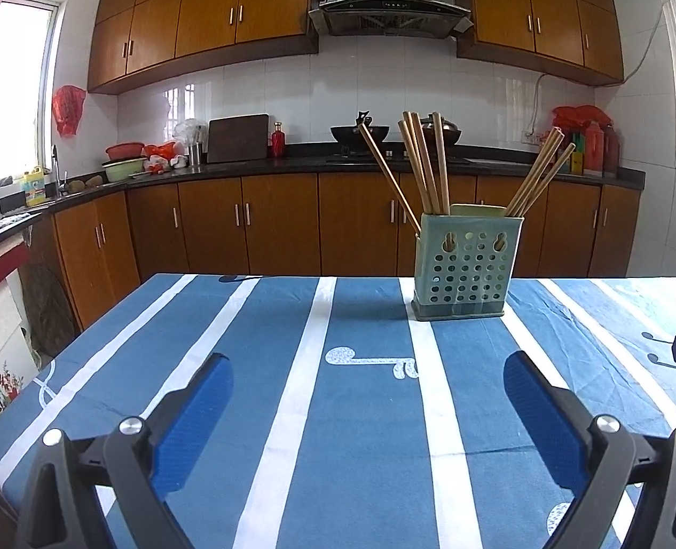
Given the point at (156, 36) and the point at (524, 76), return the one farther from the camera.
the point at (524, 76)

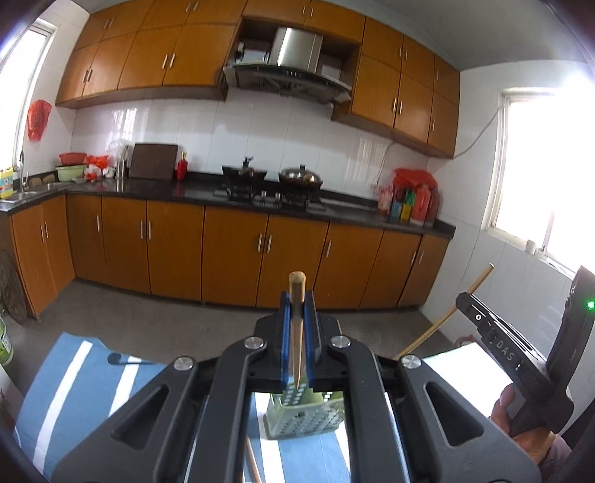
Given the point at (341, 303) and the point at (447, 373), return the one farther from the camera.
the point at (341, 303)

